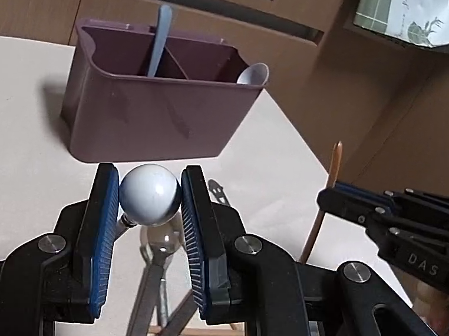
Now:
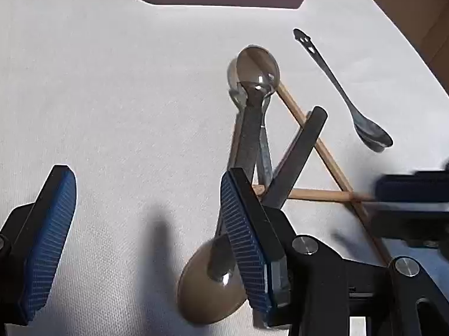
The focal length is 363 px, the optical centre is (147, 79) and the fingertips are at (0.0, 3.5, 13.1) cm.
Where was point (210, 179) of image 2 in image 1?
[117, 321]
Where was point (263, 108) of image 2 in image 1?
[165, 265]
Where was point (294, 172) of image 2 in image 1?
[188, 315]
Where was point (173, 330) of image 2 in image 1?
out of view
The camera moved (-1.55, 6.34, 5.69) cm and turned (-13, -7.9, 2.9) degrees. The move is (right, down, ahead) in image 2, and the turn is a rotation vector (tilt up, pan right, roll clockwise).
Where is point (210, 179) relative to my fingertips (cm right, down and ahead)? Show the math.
Same point in image 1: (117, 321)
Lens distortion: too large to triangulate
Depth ≈ 19.0 cm
Right of the camera ≈ 3.4 cm
Down from the camera ≈ 5.4 cm
Offset = (right, down, depth) - fingertips = (3.4, 5.4, 19.0) - (0.0, 3.5, 13.1) = (3.4, 1.9, 5.9) cm
Between the fingers? no
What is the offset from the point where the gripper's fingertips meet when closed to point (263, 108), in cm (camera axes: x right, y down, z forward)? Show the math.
Same point in image 1: (165, 265)
Lens distortion: too large to triangulate
Depth ≈ 22.4 cm
Right of the camera ≈ 7.4 cm
Down from the camera ≈ 1.8 cm
Offset = (right, down, depth) - fingertips = (7.4, 1.8, 22.4) - (0.0, 3.5, 13.1) = (7.4, -1.7, 9.3) cm
Between the fingers? no
